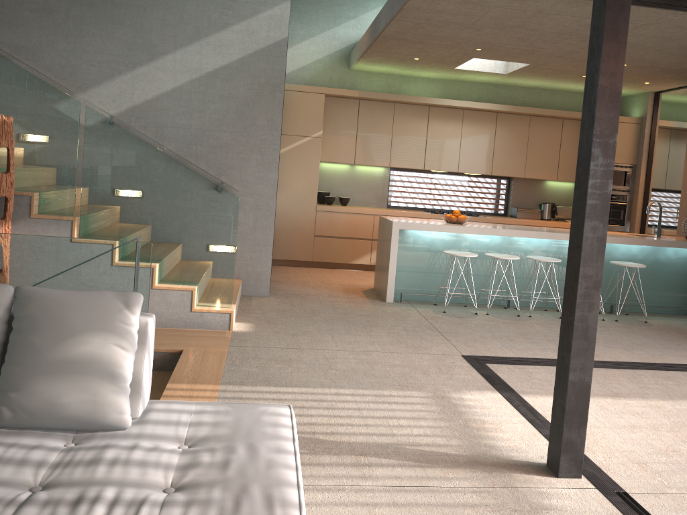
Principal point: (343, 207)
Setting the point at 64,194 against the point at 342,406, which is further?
the point at 64,194

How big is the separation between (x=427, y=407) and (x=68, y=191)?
129 inches

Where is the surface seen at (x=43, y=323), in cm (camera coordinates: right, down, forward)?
(-108, 42, 214)

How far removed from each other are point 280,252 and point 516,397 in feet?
16.4

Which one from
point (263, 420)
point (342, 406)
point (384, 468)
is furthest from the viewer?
point (342, 406)

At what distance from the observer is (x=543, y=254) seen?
6.91 metres

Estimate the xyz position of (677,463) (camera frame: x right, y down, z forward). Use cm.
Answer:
(178, 136, 316)

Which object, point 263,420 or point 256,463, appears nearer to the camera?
point 256,463

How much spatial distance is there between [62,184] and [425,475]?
3628mm

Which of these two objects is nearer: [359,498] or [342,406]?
[359,498]

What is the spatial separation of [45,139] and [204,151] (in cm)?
173

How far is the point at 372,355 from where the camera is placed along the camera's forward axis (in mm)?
4582

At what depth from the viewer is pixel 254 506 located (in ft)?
5.56

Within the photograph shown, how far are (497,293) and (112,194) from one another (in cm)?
434

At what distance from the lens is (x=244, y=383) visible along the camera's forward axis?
3.76 metres

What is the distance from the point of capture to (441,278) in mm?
6779

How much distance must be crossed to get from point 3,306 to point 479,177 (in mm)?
8122

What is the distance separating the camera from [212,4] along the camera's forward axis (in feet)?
20.1

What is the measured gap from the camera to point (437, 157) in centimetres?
884

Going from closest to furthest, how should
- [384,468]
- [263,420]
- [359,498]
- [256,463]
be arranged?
1. [256,463]
2. [263,420]
3. [359,498]
4. [384,468]

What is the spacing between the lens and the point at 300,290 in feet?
22.5

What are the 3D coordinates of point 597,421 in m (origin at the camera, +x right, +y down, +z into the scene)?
(1.57, 1.32, 3.65)

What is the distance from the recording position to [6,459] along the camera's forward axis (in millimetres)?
1852
